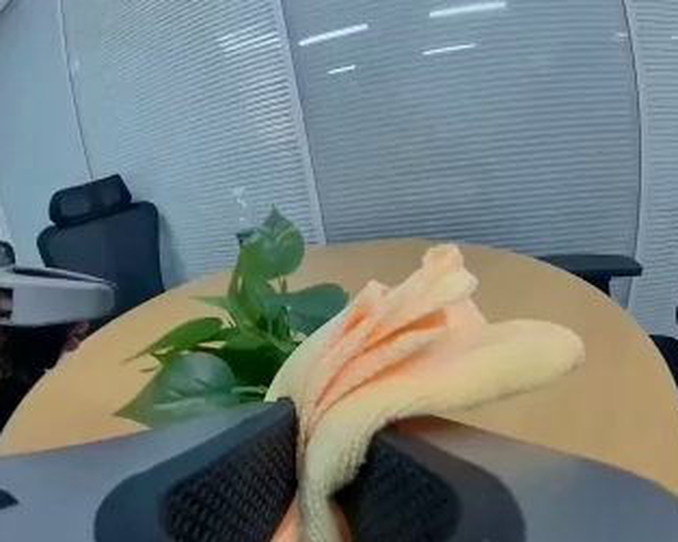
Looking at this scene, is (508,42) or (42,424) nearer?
(42,424)

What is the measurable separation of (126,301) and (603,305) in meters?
1.455

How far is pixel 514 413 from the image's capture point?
33.2cm

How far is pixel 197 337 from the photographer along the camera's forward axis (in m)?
0.226

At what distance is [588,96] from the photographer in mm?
797

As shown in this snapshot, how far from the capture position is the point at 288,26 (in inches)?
35.04

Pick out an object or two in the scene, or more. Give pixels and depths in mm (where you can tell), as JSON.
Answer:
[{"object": "folded yellow cloth", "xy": [419, 344], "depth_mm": 93}, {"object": "plant", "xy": [234, 322]}]

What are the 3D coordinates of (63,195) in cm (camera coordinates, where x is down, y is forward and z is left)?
(-29.0, 106.3, 113.4)

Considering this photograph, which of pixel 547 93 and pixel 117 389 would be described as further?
pixel 547 93

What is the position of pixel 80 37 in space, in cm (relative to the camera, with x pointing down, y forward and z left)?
(-104.9, 100.9, 117.6)

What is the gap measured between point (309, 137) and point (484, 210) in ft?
2.039

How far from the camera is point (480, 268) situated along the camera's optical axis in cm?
66.8

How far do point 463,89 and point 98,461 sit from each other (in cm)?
110.1

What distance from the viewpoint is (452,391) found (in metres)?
0.084

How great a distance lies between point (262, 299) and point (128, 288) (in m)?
1.203

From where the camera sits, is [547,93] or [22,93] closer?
[547,93]

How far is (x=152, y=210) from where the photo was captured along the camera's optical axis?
1.222m

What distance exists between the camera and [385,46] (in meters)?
0.870
